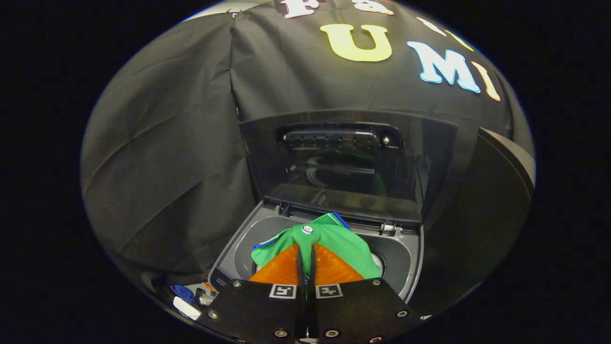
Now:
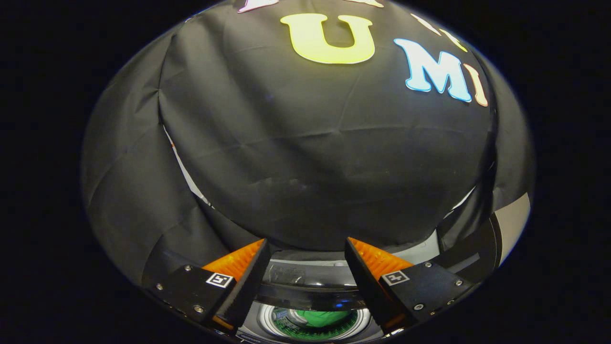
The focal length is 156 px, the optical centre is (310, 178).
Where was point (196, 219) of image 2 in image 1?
[241, 170]
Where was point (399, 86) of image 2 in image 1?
[415, 78]
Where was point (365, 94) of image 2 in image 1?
[388, 83]
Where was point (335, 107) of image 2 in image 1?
[365, 91]
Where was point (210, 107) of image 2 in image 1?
[272, 85]
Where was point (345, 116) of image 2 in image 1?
[373, 98]
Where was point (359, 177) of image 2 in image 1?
hidden
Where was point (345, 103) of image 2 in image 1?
[373, 89]
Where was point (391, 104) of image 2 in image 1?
[409, 91]
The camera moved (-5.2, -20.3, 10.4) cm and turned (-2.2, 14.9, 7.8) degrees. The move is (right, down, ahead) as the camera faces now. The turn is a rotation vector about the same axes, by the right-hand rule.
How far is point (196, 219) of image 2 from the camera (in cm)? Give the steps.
In image 1: (241, 170)
Lens distortion: too large to triangulate
Estimated depth ~ 49.3 cm
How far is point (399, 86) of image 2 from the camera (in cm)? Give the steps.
In image 1: (415, 78)
Lens distortion: too large to triangulate
Estimated depth ~ 39.6 cm
